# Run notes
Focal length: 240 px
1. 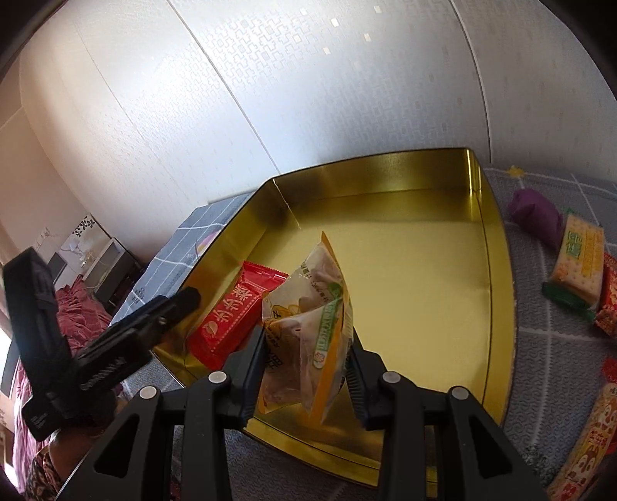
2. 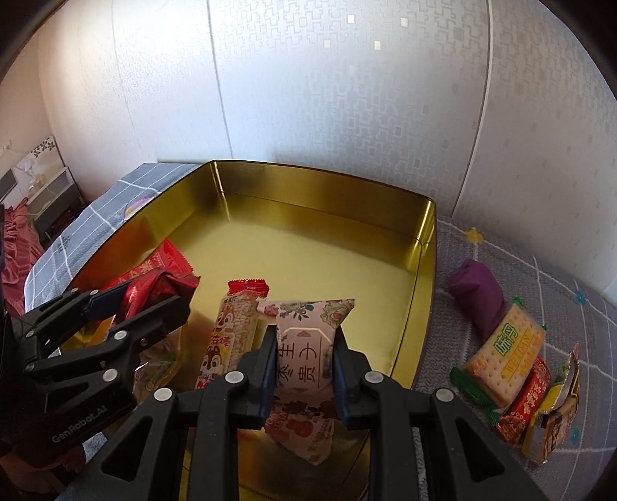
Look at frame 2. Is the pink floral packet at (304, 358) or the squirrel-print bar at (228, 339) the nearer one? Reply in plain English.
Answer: Between the pink floral packet at (304, 358) and the squirrel-print bar at (228, 339), the one closer to the camera is the pink floral packet.
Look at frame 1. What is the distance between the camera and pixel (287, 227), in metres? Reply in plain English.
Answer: The camera sees pixel (287, 227) at a depth of 0.311 metres.
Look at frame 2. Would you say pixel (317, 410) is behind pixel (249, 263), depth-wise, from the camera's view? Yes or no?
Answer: No.
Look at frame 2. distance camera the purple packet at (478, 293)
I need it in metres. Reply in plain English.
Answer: The purple packet at (478, 293) sits 0.148 metres from the camera.
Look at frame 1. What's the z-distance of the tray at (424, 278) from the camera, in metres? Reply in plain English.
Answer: Measured from the camera, the tray at (424, 278) is 0.167 metres away.
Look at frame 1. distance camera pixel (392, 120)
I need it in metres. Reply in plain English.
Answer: Pixel (392, 120) has a depth from the camera of 0.274 metres.
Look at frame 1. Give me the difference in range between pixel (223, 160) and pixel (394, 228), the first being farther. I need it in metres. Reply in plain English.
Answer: Pixel (223, 160) is farther from the camera than pixel (394, 228) by 0.273 metres.
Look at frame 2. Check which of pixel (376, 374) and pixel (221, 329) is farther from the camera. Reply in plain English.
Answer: Of the pair pixel (376, 374) and pixel (221, 329), the one farther out is pixel (221, 329).
